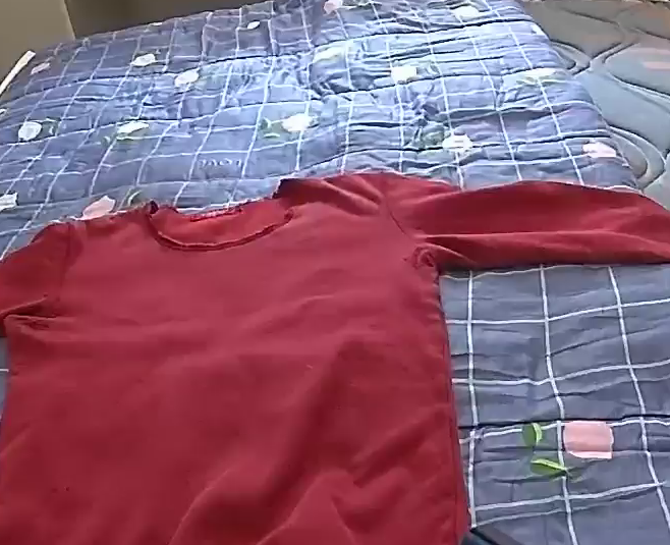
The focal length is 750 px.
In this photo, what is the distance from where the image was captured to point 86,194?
3.148 feet

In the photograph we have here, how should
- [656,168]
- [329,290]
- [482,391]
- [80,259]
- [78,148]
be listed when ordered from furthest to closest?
[78,148]
[656,168]
[80,259]
[329,290]
[482,391]

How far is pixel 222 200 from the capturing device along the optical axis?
35.74 inches

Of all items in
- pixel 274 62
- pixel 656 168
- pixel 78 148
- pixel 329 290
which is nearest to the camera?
pixel 329 290

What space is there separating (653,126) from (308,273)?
0.60 meters

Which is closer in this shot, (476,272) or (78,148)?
(476,272)

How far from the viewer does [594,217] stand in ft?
2.48

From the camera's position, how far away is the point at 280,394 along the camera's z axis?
0.59m

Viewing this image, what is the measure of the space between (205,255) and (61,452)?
0.29 meters

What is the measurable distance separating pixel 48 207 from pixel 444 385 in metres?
0.60

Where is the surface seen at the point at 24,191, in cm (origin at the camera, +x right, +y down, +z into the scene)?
(-42.8, -12.1, 99.2)

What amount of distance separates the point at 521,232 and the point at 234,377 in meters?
0.34

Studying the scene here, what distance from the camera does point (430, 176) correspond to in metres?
0.86

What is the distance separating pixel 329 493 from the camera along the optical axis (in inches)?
19.91

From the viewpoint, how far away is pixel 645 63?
120.7cm

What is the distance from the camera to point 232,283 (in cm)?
74.1

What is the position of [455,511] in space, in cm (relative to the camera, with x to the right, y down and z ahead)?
(8.5, 16.0, 49.4)

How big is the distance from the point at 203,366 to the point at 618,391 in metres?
0.35

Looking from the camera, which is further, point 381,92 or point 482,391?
point 381,92

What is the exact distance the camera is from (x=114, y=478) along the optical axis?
1.804 feet

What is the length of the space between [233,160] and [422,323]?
0.44 metres

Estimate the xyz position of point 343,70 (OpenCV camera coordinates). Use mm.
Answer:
(20, -319, 1175)

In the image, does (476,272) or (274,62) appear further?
(274,62)
